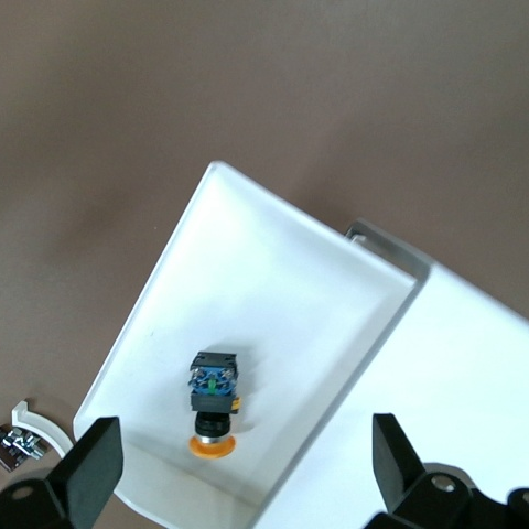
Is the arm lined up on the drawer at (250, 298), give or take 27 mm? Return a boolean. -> True
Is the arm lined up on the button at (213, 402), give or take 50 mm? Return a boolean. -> False
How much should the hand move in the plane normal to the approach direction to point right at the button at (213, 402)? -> Left: 36 mm, then down: 67 mm
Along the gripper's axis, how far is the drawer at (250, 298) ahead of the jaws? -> Around 184 mm
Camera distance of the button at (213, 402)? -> Around 334 mm
